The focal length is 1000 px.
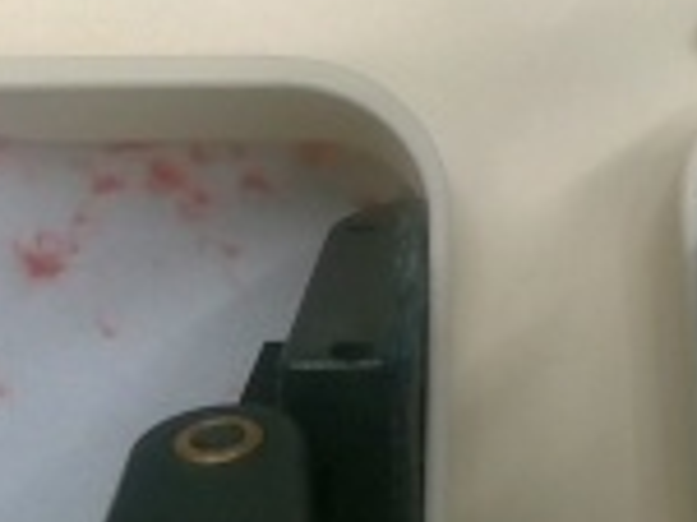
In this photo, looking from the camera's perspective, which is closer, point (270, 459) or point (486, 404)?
point (270, 459)

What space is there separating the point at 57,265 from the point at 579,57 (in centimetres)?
6.2

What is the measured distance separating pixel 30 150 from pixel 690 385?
0.080 m

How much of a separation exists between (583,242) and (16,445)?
0.213 ft

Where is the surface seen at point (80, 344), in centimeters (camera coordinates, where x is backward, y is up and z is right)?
(-11.6, -0.9, -2.9)

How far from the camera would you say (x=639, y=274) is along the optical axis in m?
0.095

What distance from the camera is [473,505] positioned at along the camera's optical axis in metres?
0.092

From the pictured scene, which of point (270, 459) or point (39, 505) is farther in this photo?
point (39, 505)

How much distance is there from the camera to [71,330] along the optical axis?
0.382 ft

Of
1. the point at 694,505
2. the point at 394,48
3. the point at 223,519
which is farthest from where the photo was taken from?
the point at 394,48

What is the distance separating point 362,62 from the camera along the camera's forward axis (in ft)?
0.351

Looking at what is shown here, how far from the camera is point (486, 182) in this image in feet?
0.332

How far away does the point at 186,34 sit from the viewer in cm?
11.0

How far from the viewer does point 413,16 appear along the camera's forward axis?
10.8 centimetres

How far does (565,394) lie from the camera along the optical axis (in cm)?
9.3

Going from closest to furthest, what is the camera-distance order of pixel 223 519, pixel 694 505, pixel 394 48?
1. pixel 223 519
2. pixel 694 505
3. pixel 394 48

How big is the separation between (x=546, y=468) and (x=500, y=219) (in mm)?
25

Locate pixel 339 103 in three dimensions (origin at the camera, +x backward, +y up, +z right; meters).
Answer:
(-0.090, 0.014, 0.000)

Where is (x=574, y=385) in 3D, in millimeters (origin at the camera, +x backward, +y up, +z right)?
(-93, -12, 22)

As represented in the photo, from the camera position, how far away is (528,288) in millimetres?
97

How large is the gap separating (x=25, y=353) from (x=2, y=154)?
24 mm

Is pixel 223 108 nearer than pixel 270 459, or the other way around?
pixel 270 459
